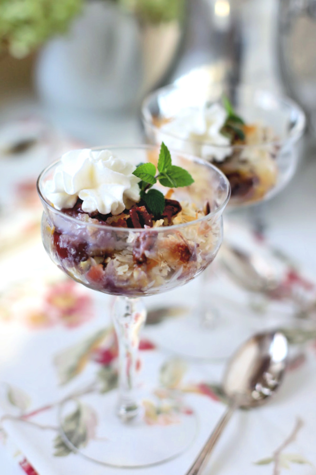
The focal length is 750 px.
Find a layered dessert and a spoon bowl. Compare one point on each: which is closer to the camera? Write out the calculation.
Layered dessert: at (127, 222), depth ≈ 34.7 cm
Spoon bowl: at (256, 369), depth ≈ 43.8 cm
Depths: 34.7 < 43.8
Answer: layered dessert
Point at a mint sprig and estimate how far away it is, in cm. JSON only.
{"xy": [163, 177], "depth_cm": 36.9}
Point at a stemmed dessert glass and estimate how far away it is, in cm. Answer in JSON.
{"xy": [129, 283], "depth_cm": 33.7}
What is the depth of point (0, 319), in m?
0.47
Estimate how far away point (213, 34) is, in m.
0.65
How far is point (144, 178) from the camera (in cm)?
36.0
